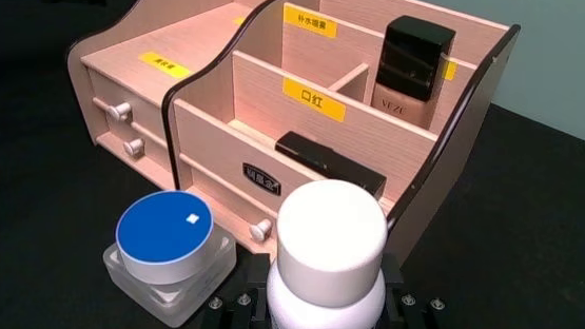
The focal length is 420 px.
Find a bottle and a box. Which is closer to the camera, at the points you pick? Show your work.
Bottle: at (415, 49), depth ≈ 24.6 cm
Box: at (241, 49), depth ≈ 30.7 cm
Depths: 24.6 < 30.7
Answer: bottle
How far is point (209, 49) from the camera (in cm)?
34.9
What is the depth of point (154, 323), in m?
0.244
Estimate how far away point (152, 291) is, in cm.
22.6
